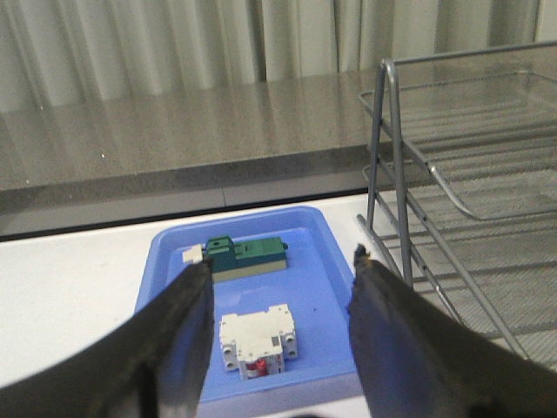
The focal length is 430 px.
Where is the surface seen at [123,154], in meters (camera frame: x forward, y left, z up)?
(0.804, 0.293, 0.066)

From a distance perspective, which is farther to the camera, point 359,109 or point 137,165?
point 359,109

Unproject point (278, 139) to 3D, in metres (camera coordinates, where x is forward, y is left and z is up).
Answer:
(0.789, 0.001, 0.093)

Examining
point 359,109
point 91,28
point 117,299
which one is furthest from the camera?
point 91,28

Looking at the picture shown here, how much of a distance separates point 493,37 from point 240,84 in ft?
2.471

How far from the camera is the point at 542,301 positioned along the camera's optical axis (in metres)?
0.460

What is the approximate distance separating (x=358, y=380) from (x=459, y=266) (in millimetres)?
153

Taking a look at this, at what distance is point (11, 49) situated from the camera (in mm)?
1177

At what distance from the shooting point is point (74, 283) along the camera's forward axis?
61.2 cm

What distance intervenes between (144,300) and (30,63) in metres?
0.982

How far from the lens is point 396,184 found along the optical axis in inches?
18.20

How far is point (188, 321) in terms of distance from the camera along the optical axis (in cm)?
9.2

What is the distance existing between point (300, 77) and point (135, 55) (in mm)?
470

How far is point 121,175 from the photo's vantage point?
71.3 centimetres

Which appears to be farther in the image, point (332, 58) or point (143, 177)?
point (332, 58)

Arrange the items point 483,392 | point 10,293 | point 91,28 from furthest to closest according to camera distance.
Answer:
1. point 91,28
2. point 10,293
3. point 483,392

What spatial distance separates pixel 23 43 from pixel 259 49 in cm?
64.2

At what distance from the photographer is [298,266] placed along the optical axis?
0.581m

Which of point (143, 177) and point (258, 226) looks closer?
point (258, 226)

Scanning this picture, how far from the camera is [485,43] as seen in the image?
123.7cm

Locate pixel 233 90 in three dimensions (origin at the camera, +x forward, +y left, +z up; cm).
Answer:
(119.1, 12.7, 27.8)

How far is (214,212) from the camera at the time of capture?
764 millimetres

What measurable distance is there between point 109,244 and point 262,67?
746 mm
